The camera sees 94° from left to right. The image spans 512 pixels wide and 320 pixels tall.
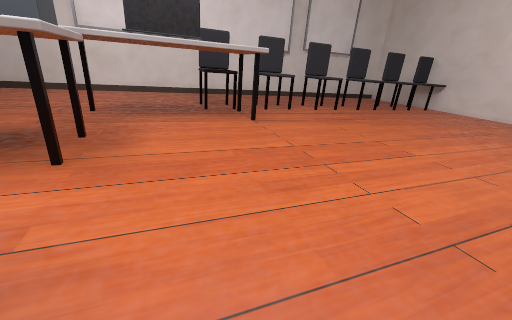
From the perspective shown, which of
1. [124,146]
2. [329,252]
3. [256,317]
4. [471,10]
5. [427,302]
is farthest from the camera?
[471,10]

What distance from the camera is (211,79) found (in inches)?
181.87

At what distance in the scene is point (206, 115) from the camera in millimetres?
2741

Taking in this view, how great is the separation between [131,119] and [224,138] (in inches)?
40.93

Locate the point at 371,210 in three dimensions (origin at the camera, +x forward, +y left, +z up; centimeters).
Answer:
(106.8, -51.5, -22.5)

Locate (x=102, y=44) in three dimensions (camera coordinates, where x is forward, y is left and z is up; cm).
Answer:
(382.0, 244.8, 184.2)

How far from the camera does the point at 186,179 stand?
122.0 cm

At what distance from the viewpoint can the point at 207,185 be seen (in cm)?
117.6

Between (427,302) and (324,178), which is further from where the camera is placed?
(324,178)

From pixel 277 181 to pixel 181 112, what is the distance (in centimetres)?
193.6

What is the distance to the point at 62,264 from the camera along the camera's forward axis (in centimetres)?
67.8

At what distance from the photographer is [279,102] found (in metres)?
4.240

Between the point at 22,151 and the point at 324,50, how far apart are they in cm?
385.3

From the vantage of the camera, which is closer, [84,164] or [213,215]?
[213,215]

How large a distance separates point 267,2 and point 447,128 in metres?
3.647

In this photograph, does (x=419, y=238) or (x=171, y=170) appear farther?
(x=171, y=170)

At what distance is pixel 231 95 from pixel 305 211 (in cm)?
402.8

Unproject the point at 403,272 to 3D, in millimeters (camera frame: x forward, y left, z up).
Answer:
(741, -456, -348)

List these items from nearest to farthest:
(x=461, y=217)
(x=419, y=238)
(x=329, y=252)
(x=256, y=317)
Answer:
(x=256, y=317)
(x=329, y=252)
(x=419, y=238)
(x=461, y=217)

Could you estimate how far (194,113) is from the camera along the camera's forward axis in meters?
2.799

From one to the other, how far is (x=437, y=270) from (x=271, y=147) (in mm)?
1230

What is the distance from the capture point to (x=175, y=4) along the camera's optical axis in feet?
7.659

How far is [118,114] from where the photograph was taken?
247.2cm
